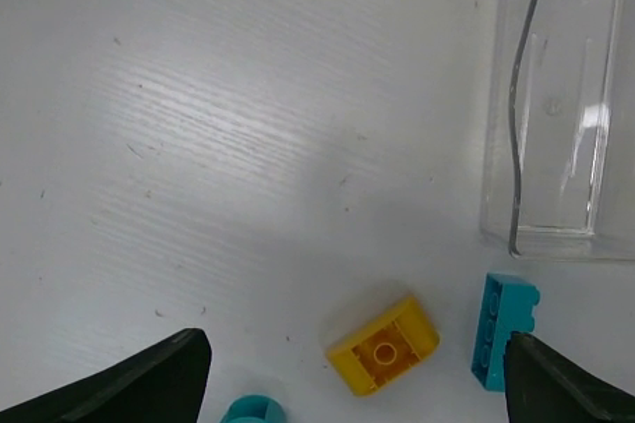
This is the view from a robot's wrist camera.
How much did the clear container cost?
Can't tell from the photo
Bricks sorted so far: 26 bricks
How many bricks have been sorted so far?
26 bricks
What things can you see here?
Yellow brick, teal brick, round teal piece, clear container, dark gripper fingers
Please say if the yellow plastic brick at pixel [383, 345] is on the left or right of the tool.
right
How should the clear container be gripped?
Gently, by its rim or wall
